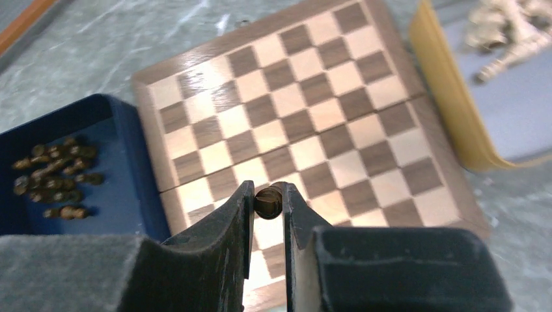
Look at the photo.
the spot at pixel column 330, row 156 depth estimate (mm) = 279
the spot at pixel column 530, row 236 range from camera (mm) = 268
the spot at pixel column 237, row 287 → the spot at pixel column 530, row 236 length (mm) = 303
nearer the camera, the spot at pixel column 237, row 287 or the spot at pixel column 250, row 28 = spot at pixel column 237, row 287
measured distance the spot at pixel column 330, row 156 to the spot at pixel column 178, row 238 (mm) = 216
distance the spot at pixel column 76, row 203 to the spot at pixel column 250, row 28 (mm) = 291
